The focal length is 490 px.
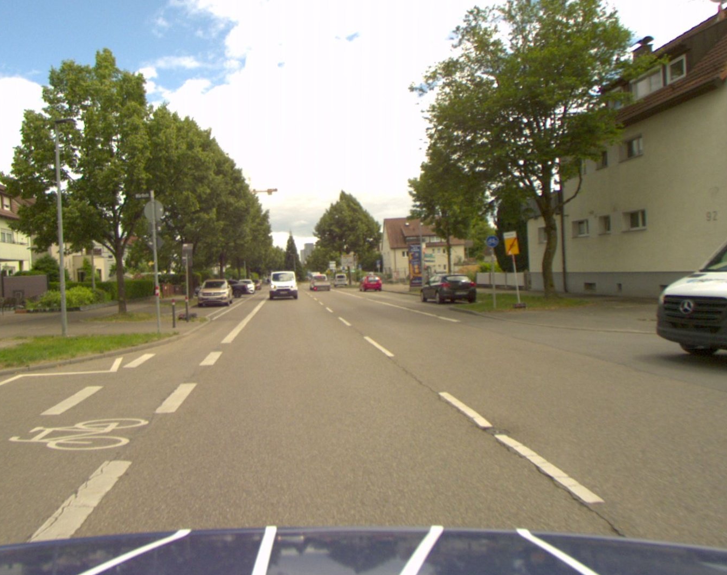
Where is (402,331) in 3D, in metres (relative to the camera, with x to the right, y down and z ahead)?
(0.91, 1.23, 14.28)

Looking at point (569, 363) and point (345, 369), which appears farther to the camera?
point (569, 363)

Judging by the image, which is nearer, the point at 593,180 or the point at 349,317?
the point at 349,317

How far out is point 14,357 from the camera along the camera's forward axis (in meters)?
9.28

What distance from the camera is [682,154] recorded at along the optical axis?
19.3 m

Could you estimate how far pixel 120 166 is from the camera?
16180mm

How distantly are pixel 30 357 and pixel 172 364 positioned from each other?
3.14 m

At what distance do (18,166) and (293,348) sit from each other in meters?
14.4

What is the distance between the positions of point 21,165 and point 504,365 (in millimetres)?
18609

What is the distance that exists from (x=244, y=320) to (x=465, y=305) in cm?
974

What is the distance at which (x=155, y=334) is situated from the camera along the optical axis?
1388 centimetres

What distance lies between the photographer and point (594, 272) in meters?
24.4

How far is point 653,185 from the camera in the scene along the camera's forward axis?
20646 millimetres

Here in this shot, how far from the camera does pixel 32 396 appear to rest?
6649 mm

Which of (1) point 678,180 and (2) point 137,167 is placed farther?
(1) point 678,180

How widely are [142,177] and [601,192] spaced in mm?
19298

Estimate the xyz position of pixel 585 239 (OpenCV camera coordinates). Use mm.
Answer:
(9787, -2216, 24971)

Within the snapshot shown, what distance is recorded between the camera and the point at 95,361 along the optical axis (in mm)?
9083

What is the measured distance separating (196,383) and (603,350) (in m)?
7.95

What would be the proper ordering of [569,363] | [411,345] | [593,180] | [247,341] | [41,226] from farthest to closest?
[593,180] → [41,226] → [247,341] → [411,345] → [569,363]

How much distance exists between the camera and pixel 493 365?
9205 millimetres

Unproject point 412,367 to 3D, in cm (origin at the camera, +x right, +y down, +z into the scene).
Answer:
(74, 140, 902)

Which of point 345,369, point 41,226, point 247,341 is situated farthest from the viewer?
point 41,226
